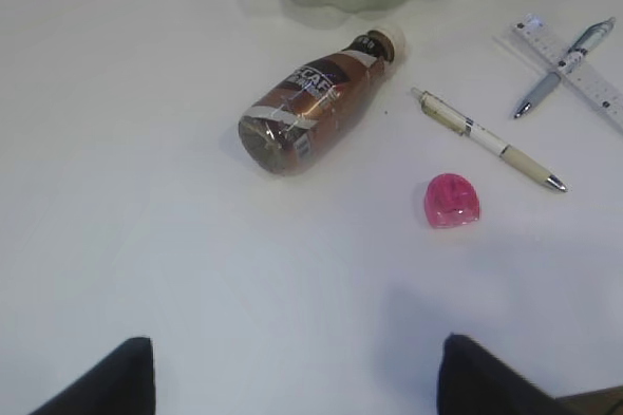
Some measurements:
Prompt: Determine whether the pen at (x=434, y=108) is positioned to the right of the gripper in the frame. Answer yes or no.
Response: yes

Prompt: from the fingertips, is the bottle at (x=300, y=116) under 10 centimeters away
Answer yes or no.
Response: no

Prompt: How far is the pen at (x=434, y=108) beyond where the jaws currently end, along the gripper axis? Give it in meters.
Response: 0.35

